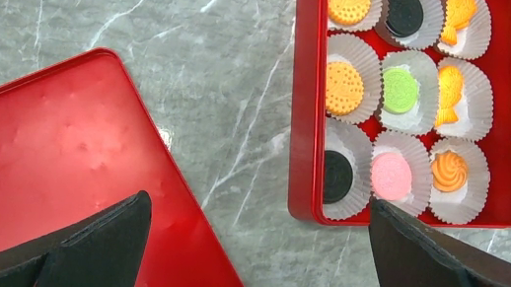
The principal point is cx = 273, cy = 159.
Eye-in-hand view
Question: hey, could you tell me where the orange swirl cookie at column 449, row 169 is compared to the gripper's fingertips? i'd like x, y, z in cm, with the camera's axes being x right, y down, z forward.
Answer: (17.8, -0.8, 22.8)

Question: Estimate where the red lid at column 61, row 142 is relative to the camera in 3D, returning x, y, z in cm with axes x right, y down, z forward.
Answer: (-16.0, -1.3, 29.0)

